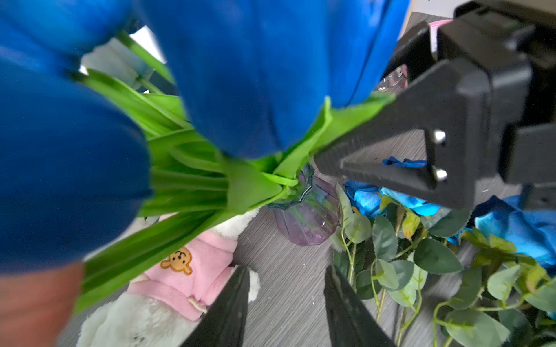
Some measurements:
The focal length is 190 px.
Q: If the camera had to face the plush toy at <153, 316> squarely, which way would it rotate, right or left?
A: left
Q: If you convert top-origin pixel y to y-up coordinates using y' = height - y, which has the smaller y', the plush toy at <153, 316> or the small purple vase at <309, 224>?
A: the plush toy
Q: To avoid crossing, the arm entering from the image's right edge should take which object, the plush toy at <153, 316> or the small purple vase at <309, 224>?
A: the small purple vase
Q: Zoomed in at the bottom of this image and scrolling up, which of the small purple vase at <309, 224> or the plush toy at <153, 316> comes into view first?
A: the plush toy
